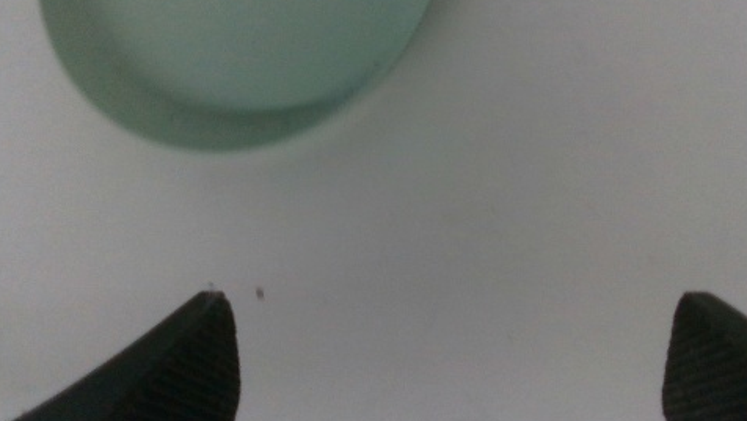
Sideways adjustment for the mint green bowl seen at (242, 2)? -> 8.3 cm to the left, more or less.
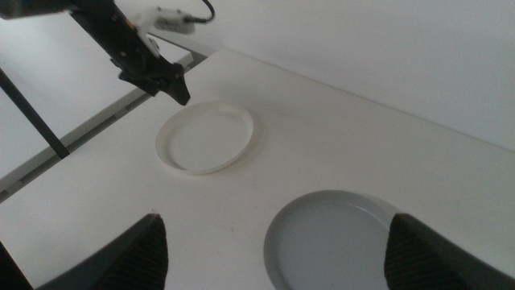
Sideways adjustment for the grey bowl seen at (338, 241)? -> 10.3 cm to the right, more or less.
